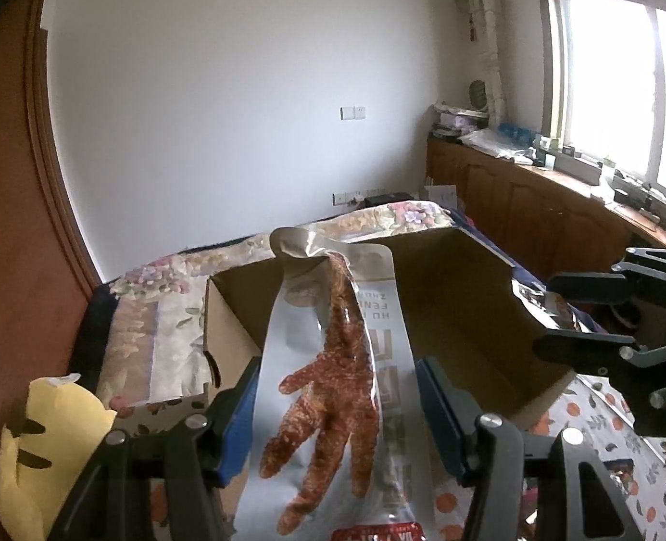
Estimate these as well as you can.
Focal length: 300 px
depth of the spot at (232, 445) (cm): 6.9
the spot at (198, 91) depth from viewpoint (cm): 136.4
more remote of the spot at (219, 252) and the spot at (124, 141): spot at (124, 141)
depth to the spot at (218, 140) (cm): 157.2
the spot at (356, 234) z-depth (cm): 117.8
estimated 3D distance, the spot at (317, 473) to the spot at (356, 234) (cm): 112.2
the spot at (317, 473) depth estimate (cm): 8.1
